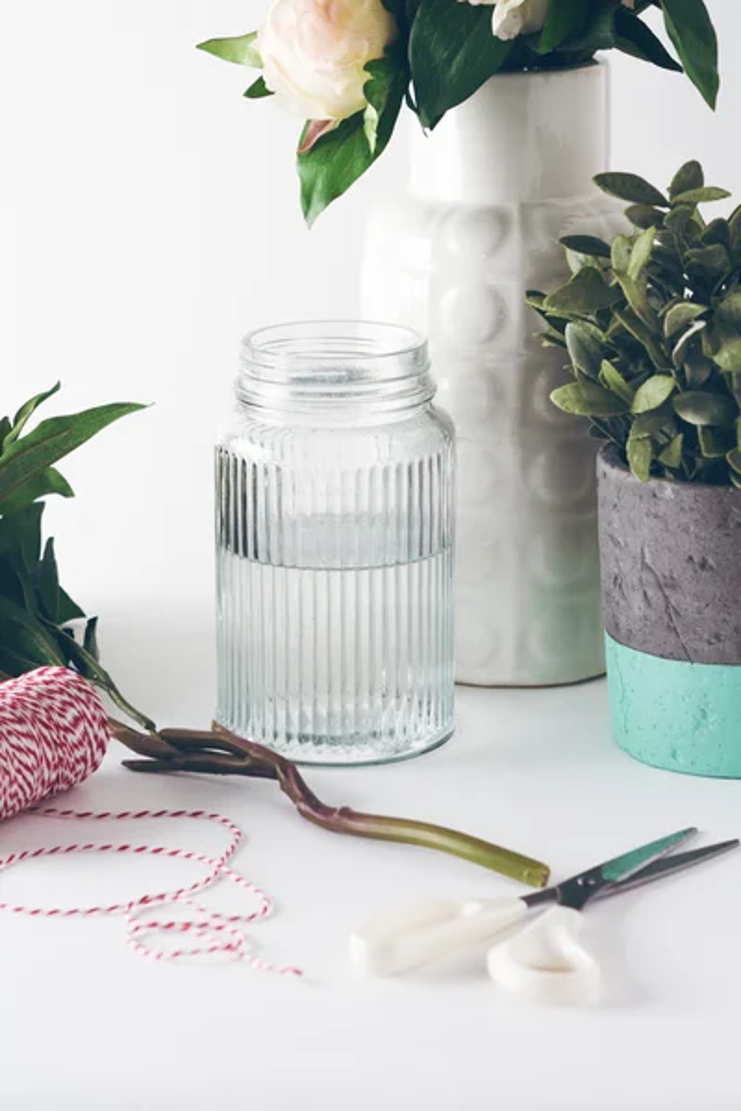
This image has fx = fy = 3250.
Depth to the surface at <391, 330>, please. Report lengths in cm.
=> The surface at <391, 330> has a depth from the camera of 118 centimeters.
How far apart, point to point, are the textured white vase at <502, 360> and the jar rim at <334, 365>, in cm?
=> The 3D distance between the textured white vase at <502, 360> and the jar rim at <334, 365> comes to 7 centimeters.
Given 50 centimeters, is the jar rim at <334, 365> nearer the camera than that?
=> No
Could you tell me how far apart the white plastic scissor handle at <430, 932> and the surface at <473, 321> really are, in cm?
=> The white plastic scissor handle at <430, 932> and the surface at <473, 321> sit about 27 centimeters from each other.
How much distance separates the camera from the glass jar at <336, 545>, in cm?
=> Seen from the camera, the glass jar at <336, 545> lies at a depth of 115 centimeters.
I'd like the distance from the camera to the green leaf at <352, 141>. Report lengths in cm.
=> The z-distance from the camera to the green leaf at <352, 141> is 117 centimeters.
